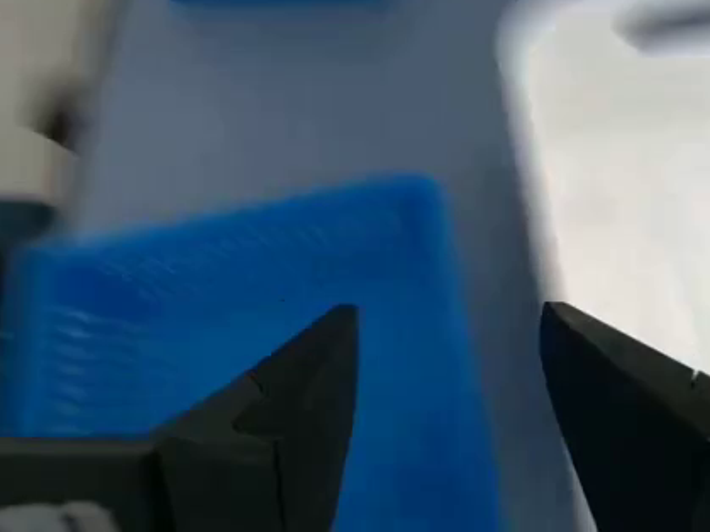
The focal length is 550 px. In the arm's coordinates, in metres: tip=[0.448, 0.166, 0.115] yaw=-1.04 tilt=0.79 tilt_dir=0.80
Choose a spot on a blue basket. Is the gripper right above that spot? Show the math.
Blue basket: at (226, 295)
Going straight down, the gripper lands at: (498, 388)
Gap right in the picture ≈ -0.111 m
Gap up in the picture ≈ 0.041 m
Picture right, in the arm's axes = (cos(yaw), sin(yaw)) = (cos(-1.04), sin(-1.04)) = (0.506, -0.862)
Picture up, in the arm's axes = (-sin(yaw), cos(yaw)) = (0.862, 0.506)
Move = gap right * picture right + gap up * picture up = -0.111 * (0.506, -0.862) + 0.041 * (0.862, 0.506) = (-0.021, 0.116) m
New position = tip + move = (0.448, 0.166) + (-0.021, 0.116) = (0.427, 0.282) m
Length of the move = sqrt((-0.021)^2 + 0.116^2) = 0.118 m
Lined up (within 0.02 m)? 0.118 >= 0.02, so no
